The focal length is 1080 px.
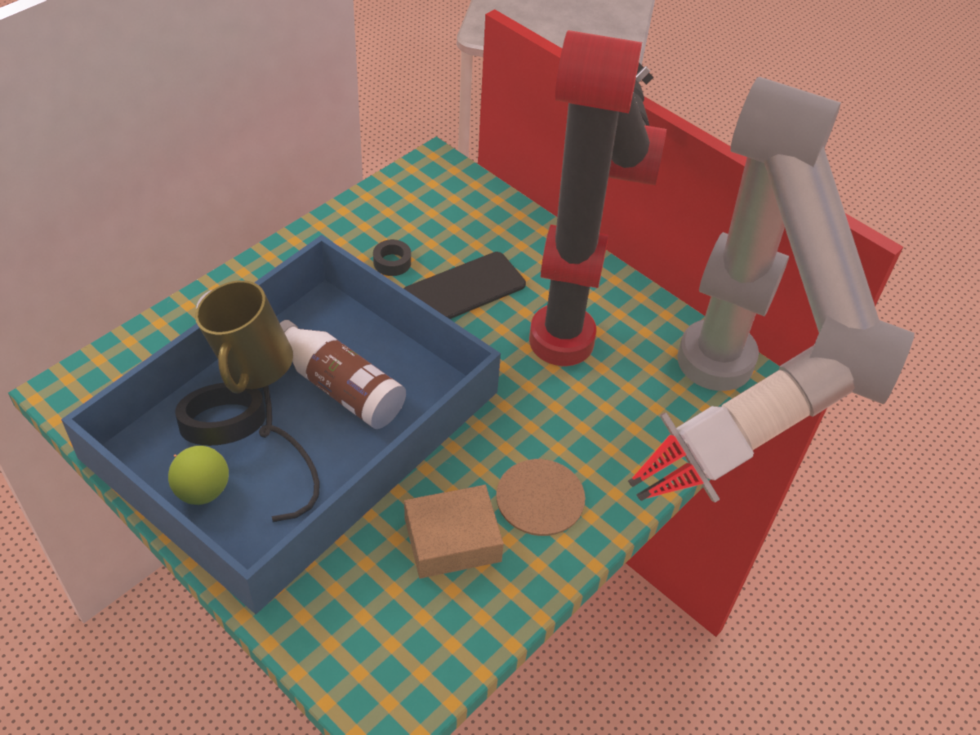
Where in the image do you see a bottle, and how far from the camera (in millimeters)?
[345,376], 1274 millimeters

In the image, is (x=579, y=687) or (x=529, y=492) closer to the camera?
(x=529, y=492)

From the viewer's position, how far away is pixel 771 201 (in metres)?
1.098

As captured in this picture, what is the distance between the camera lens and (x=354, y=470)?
4.126 feet

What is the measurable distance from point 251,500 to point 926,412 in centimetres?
179.2

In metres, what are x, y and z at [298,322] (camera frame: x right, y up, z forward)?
(-0.247, 0.058, 1.400)

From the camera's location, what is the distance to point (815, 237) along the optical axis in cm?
102.0

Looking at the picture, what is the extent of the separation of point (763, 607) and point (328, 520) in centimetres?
126.2

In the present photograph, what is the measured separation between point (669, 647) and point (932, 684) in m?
0.501

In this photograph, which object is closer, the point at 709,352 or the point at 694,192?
the point at 709,352

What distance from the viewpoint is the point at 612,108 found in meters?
1.003

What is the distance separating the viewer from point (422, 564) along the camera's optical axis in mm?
1153

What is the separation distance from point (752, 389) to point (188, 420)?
2.053 feet

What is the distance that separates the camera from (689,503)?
191.5cm

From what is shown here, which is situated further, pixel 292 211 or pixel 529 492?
pixel 292 211

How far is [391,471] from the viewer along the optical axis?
1220 mm

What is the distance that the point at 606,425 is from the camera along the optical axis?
52.03 inches

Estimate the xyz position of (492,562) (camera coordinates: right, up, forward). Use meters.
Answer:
(0.003, -0.213, 1.189)
